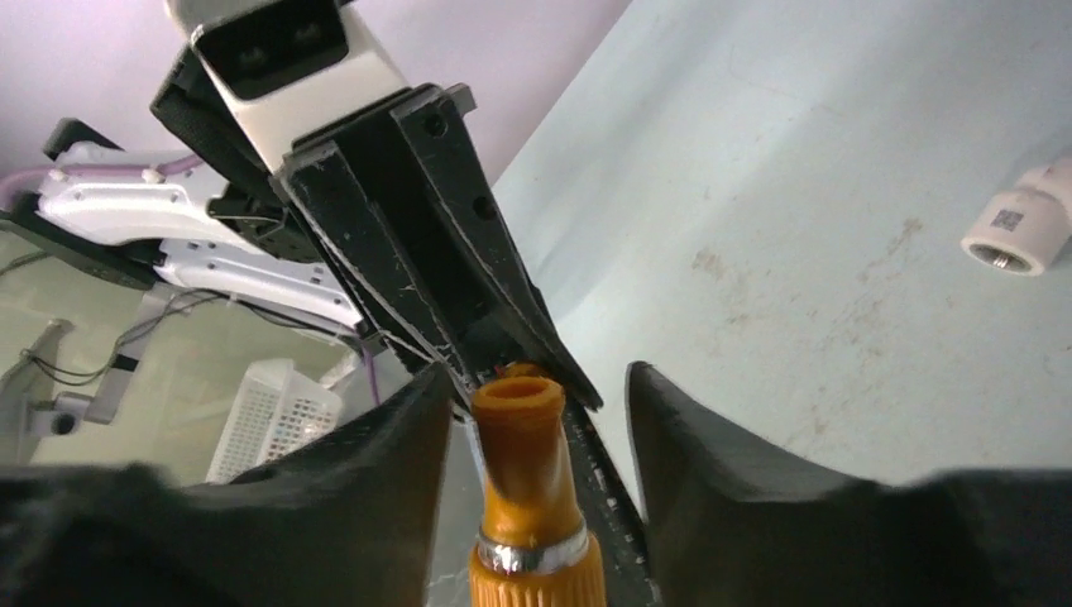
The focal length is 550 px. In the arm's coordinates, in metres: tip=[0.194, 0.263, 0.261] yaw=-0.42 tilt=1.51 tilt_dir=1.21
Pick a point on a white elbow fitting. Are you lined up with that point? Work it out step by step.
White elbow fitting: pixel (1018, 237)
Spot straight below the gripper: (882, 516)
Offset right in the picture ≈ 0.113 m
Offset up in the picture ≈ 0.111 m
Picture right, in the arm's axes = (cos(yaw), sin(yaw)) = (cos(-0.42), sin(-0.42)) = (0.913, -0.408)
Picture up, in the arm's axes = (-sin(yaw), cos(yaw)) = (0.408, 0.913)
Move = offset right × picture right + offset up × picture up = 0.113 × (0.913, -0.408) + 0.111 × (0.408, 0.913) = (0.148, 0.055) m
New position = tip + move = (0.194, 0.263) + (0.148, 0.055) = (0.342, 0.318) m
Distance to move = √(0.148² + 0.055²) = 0.158 m
Lined up (within 0.02 m)? 0.158 ≥ 0.02, so no
